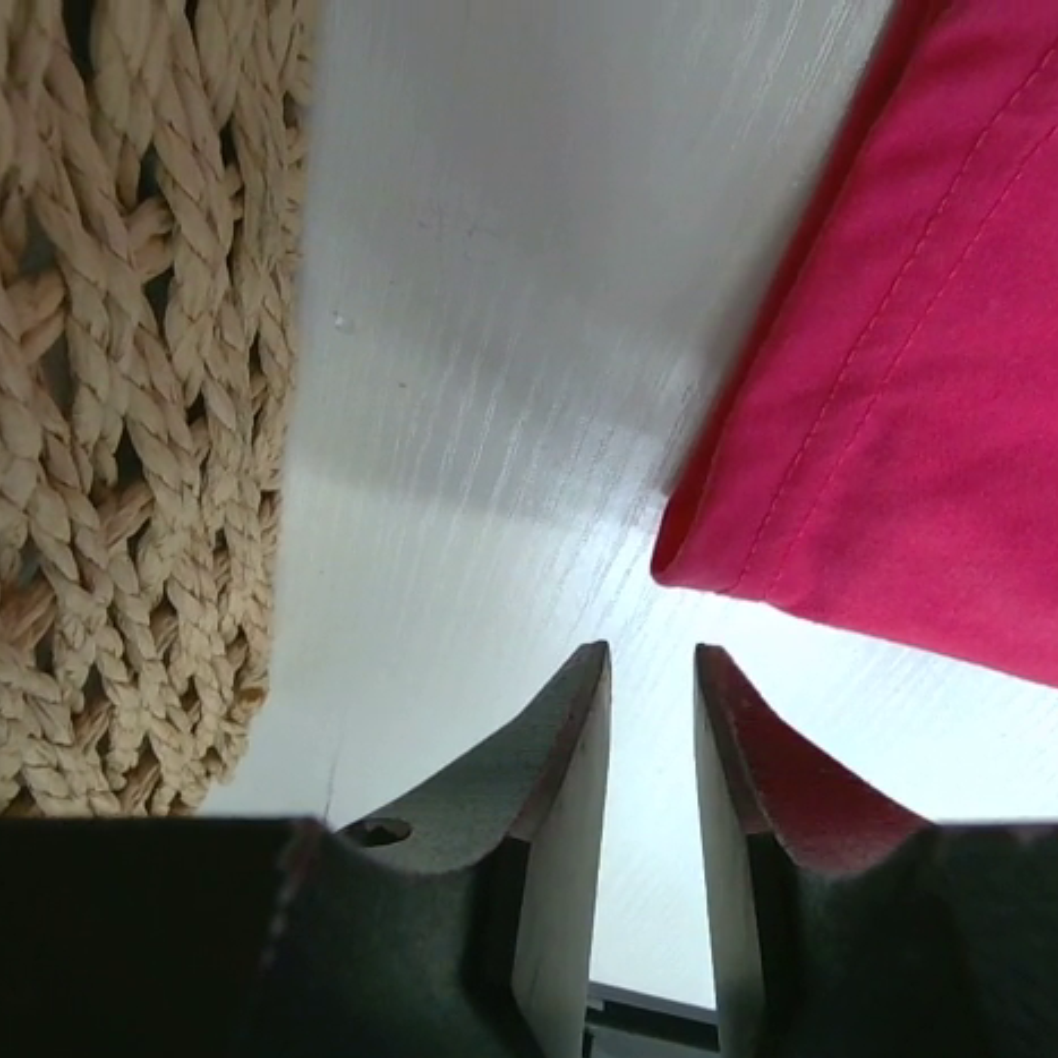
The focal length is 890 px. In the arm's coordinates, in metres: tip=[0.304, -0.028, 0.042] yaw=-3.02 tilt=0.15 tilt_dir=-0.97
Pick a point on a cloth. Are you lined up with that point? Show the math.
Cloth: at (1043, 429)
Spot straight below the gripper: (656, 578)
Error right in the picture ≈ 0.060 m
Error up in the picture ≈ 0.036 m
Picture right, in the arm's axes = (cos(yaw), sin(yaw)) = (cos(-3.02), sin(-3.02)) = (-0.993, -0.121)
Picture up, in the arm's axes = (-sin(yaw), cos(yaw)) = (0.121, -0.993)
Move = error right × picture right + error up × picture up = 0.060 × (-0.993, -0.121) + 0.036 × (0.121, -0.993) = (-0.055, -0.043) m
Target = tip + move = (0.304, -0.028) + (-0.055, -0.043) = (0.249, -0.071) m
Distance to move = √((-0.055)² + (-0.043)²) = 0.070 m
Lined up (within 0.02 m)? 0.070 ≥ 0.02, so no
